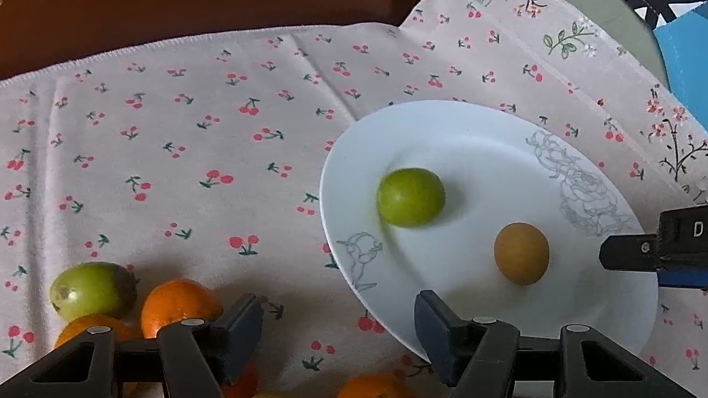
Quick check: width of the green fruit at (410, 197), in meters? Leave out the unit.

0.034

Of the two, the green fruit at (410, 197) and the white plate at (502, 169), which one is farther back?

white plate

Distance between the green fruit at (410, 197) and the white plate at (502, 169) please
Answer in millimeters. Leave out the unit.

88

